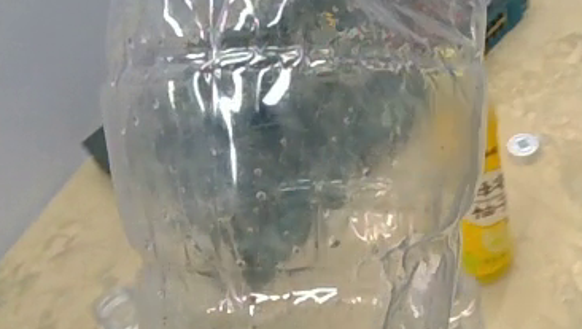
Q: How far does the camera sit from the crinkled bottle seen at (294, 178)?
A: 8.8cm.
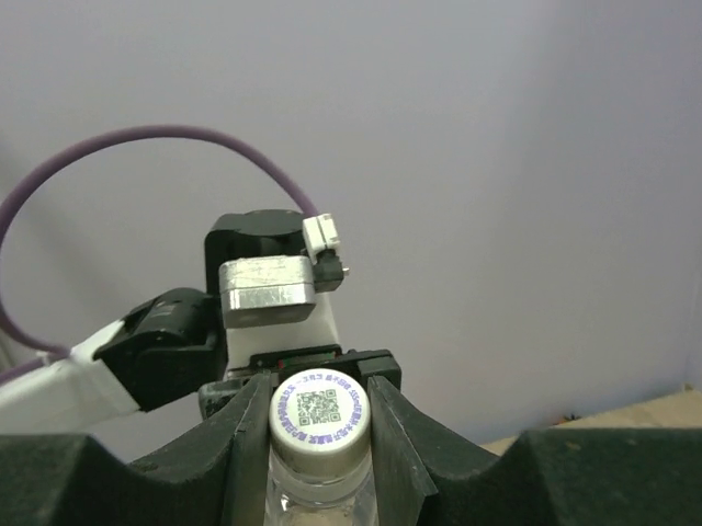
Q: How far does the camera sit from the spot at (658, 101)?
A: 65.2cm.
